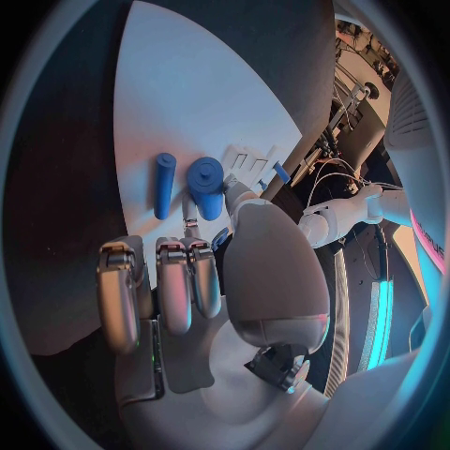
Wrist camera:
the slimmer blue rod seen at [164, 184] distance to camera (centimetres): 8
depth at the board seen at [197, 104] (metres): 0.07
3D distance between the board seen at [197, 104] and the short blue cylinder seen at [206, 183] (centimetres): 6
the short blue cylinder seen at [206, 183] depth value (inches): 5
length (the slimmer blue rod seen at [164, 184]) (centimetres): 5
